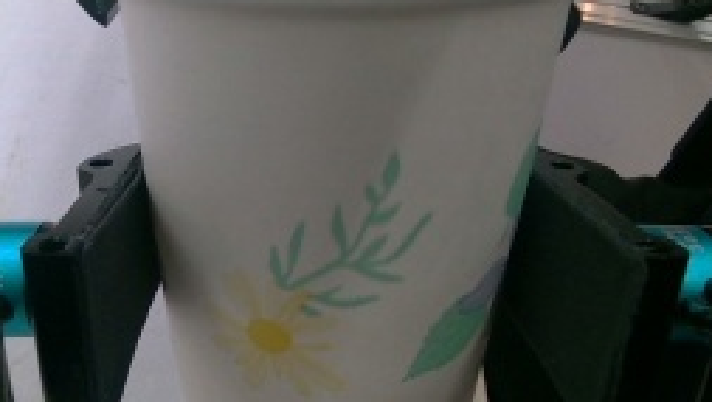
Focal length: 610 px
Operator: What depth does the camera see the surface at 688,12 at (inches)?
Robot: 48 in
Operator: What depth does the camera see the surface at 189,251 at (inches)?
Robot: 3 in
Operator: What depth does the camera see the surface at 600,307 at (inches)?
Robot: 3 in
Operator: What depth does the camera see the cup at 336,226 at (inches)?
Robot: 3 in
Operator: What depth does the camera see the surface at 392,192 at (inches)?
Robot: 3 in
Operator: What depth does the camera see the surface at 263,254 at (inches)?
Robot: 3 in
